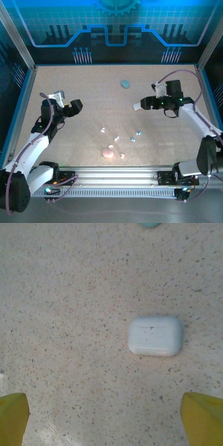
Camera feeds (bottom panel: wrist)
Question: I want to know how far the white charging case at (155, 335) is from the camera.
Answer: About 21.8 centimetres

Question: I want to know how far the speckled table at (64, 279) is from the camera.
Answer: About 32.0 centimetres

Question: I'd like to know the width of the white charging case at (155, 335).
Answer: About 5.9 centimetres

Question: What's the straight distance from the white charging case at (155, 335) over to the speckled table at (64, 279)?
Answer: About 17.7 centimetres

